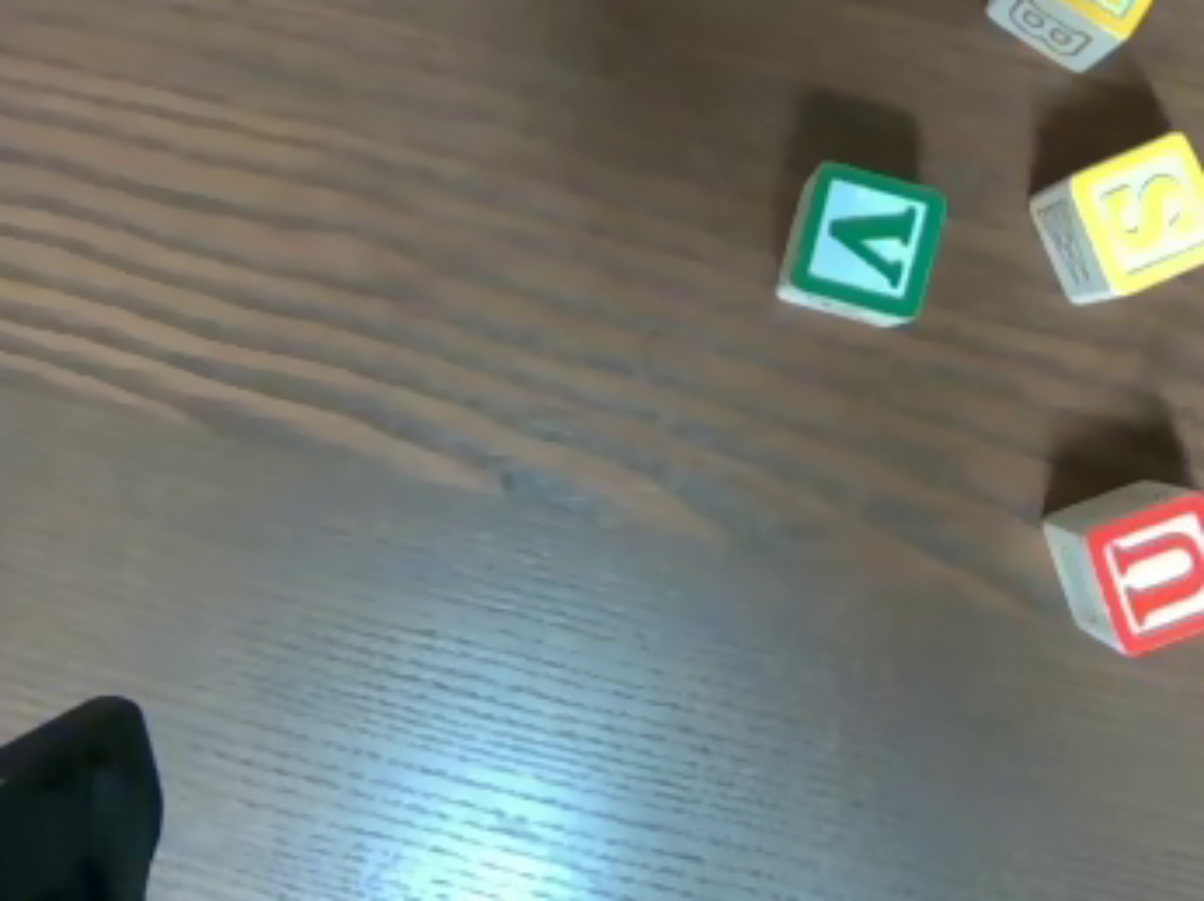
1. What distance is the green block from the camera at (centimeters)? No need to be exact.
26 centimeters
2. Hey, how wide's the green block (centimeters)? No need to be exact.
3 centimeters
